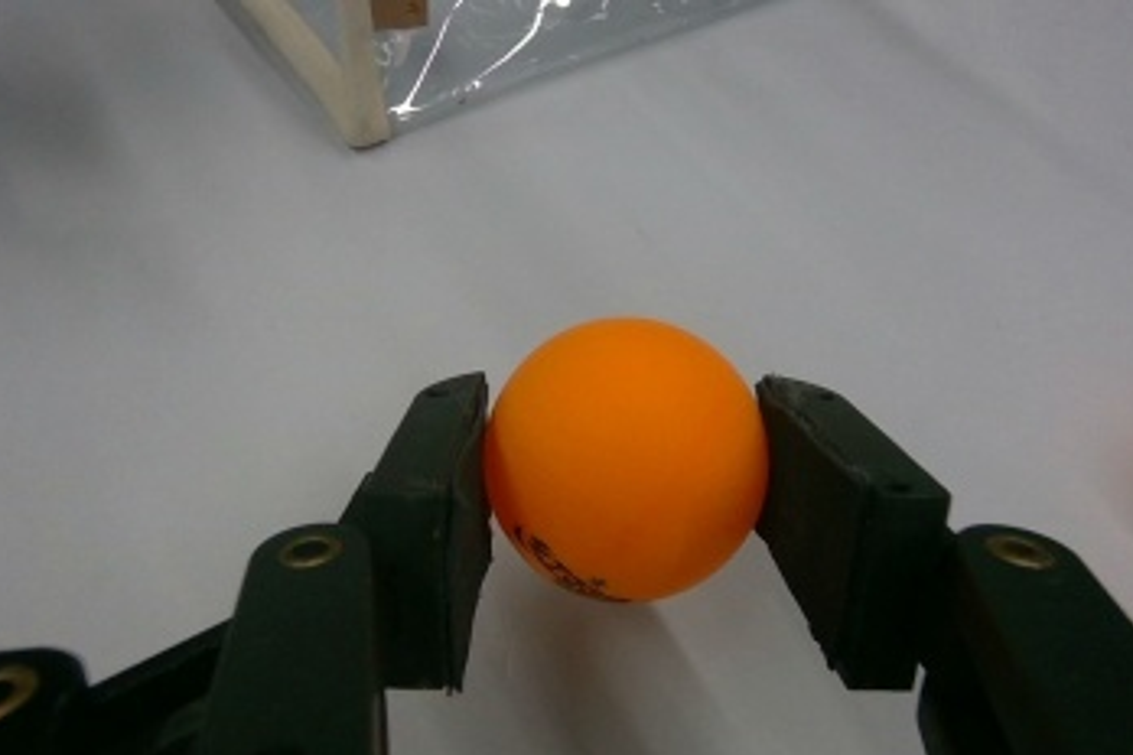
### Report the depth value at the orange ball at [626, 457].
~73 millimetres

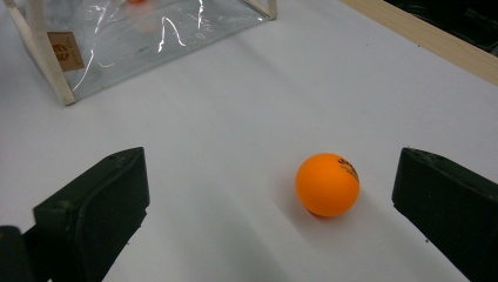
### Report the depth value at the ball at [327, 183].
~149 millimetres

